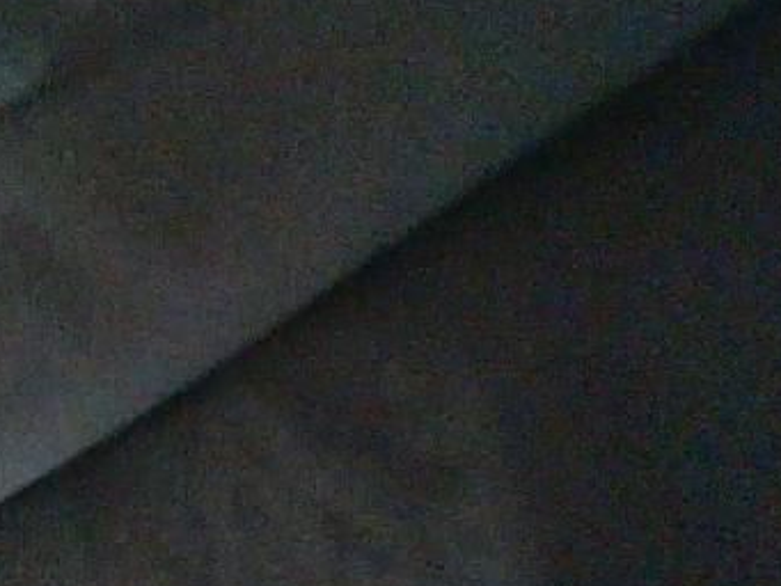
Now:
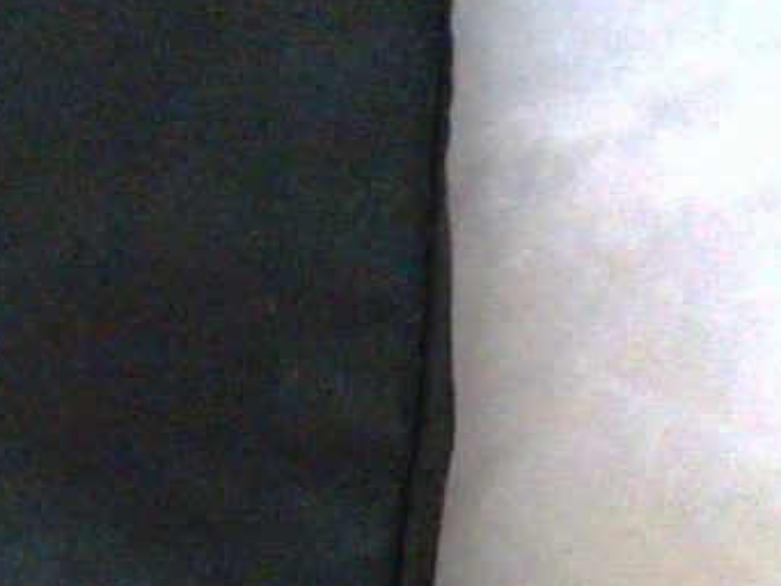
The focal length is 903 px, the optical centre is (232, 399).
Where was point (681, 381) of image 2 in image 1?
out of view
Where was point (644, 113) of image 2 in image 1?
out of view
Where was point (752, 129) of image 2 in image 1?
out of view
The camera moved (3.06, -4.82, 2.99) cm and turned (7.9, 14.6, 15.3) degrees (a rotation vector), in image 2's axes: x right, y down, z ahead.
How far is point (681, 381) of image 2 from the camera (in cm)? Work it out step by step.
In image 1: out of view, so can't triangulate
Estimated depth ≈ 9.5 cm
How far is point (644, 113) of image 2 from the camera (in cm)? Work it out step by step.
In image 1: out of view, so can't triangulate
Estimated depth ≈ 9.3 cm
